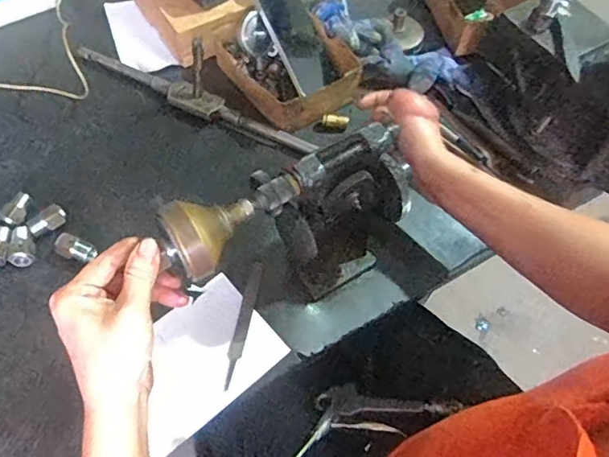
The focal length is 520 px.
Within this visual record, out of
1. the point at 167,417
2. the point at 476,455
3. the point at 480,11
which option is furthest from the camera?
the point at 480,11

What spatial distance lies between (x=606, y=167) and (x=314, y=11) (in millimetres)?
420

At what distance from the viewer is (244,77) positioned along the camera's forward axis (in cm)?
67.8

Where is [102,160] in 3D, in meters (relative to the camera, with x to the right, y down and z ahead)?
(-0.252, -0.085, 0.638)

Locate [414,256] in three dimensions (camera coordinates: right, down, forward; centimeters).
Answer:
(12.2, 3.1, 59.5)

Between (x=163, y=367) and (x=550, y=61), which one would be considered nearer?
(x=163, y=367)

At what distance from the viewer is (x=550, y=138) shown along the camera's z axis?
2.170 ft

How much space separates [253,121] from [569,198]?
16.13 inches

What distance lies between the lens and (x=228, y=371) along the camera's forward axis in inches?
19.97

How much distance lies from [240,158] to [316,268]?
0.183 metres

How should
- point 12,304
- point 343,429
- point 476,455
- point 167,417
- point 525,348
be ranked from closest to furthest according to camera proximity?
point 476,455, point 167,417, point 12,304, point 343,429, point 525,348

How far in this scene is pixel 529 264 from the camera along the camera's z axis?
1.689 feet

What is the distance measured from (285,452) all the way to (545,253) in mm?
360

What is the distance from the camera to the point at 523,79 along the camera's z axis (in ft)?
2.206

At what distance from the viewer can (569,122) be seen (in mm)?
634

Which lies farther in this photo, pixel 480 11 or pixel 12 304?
pixel 480 11

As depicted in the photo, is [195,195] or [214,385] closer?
[214,385]

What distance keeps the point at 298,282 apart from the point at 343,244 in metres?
0.065

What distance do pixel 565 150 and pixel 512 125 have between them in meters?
0.073

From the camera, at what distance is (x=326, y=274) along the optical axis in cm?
56.4

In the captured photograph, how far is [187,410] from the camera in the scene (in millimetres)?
484

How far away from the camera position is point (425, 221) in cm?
61.7

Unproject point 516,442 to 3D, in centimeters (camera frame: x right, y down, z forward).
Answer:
(11.4, 11.5, 29.2)
